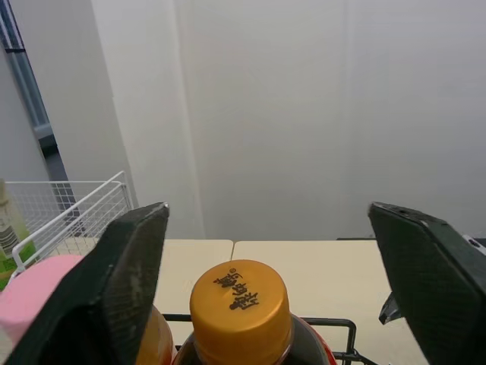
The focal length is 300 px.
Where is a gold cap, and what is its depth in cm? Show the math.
Location: (240, 312)
Opposite edges: (190, 312), (289, 312)
Apparent size = 289 - 190 = 99 px
Real size ≈ 2.7 cm
Distance = focal length × real size / apparent size = 300 × 2.7 / 99 = 8.2 cm
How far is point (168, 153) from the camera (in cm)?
83.4
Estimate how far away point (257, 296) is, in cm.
8.1
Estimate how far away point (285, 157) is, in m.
0.825
